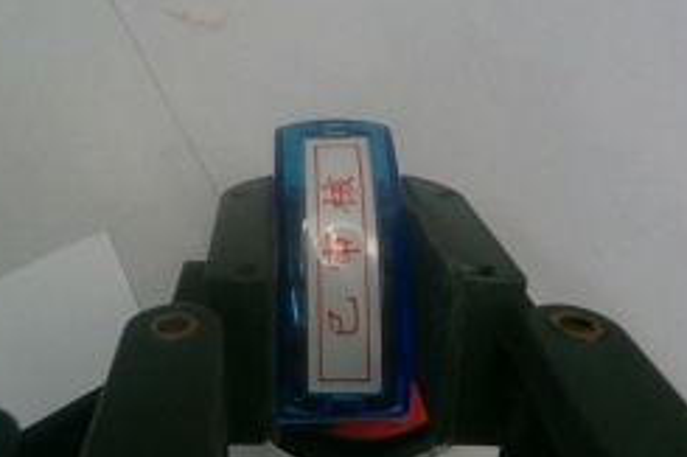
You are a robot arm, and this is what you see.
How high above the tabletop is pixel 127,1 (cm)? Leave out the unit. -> 0.0
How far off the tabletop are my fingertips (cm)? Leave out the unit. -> 4.6
